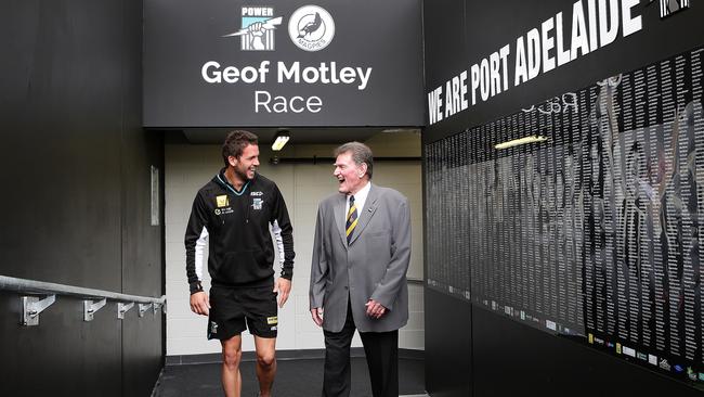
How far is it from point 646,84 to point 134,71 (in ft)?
10.7

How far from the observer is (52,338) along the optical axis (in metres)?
2.21

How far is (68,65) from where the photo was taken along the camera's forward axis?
8.35 ft

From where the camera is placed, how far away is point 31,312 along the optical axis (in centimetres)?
190

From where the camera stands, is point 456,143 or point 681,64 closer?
point 681,64

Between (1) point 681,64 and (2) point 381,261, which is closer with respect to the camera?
(1) point 681,64

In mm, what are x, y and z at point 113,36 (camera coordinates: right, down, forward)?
(-1230, -834, 3562)

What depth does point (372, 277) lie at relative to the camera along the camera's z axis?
3.34 meters

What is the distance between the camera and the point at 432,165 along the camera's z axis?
4.82 meters

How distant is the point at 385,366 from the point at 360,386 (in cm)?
206

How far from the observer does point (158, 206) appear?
6.02 meters

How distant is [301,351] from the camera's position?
6.67 meters

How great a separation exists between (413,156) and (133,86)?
321 cm

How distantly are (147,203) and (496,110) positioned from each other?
2.74 m

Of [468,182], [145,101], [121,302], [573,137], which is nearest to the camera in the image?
[573,137]

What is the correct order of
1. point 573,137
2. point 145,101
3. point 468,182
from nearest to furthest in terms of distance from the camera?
point 573,137 → point 468,182 → point 145,101

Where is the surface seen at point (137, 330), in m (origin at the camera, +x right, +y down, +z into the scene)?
(-1.36, 0.83, 4.36)

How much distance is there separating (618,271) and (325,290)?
156 centimetres

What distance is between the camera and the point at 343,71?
5.02 m

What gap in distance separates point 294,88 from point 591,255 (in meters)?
2.94

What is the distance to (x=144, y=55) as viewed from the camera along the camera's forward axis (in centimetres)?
488

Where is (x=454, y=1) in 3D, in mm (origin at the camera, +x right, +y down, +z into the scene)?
(631, -1212, 4262)

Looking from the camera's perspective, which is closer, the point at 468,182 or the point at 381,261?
the point at 381,261
